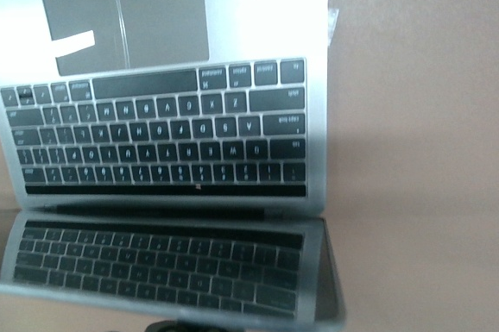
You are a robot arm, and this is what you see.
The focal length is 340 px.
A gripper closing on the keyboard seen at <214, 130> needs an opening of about 4 inches.
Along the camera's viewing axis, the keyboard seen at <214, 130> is 10 inches out.
